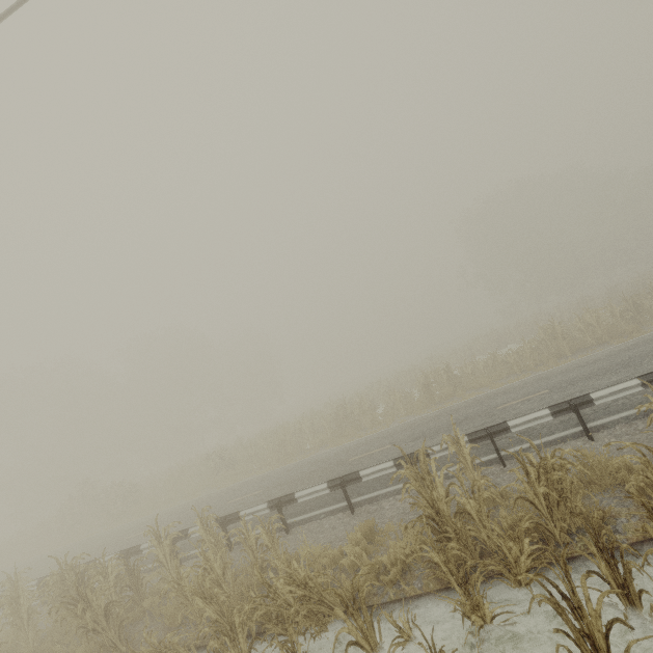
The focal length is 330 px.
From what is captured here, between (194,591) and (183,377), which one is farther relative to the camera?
(183,377)

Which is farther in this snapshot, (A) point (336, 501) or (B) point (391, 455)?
(B) point (391, 455)

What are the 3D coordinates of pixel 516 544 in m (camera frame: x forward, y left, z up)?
(4.65, -2.69, -3.09)

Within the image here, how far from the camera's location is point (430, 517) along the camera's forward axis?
515 centimetres

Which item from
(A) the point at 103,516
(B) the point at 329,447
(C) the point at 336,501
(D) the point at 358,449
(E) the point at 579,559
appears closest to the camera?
(E) the point at 579,559

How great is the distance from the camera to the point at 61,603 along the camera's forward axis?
22.2 ft

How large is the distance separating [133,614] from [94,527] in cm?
2041

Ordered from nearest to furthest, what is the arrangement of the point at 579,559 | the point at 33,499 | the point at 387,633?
1. the point at 579,559
2. the point at 387,633
3. the point at 33,499

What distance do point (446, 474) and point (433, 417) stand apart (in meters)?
5.89

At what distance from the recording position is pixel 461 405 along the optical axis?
14.5m

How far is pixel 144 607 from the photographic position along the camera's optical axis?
836 cm

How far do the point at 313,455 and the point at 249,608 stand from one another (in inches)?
524

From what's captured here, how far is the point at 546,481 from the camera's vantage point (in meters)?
4.87

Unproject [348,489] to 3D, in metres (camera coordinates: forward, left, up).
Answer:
(10.24, -0.68, -5.07)

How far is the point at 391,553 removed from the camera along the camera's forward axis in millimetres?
5969

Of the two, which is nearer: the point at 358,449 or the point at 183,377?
the point at 358,449

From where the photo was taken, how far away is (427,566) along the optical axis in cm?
580

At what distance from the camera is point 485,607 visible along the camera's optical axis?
4061 mm
